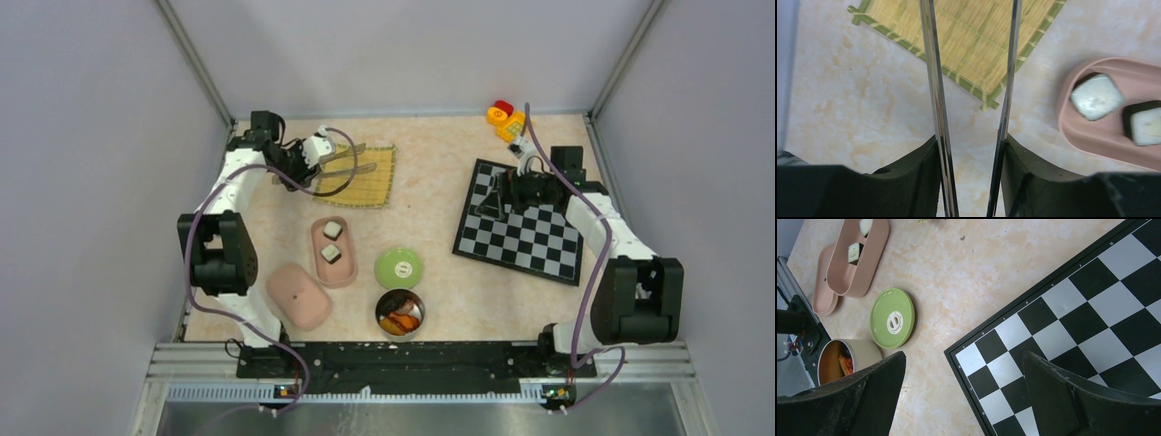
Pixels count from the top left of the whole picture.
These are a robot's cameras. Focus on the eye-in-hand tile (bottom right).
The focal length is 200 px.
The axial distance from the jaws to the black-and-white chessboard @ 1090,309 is 2.9 inches.
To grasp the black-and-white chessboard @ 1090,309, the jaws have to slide right.
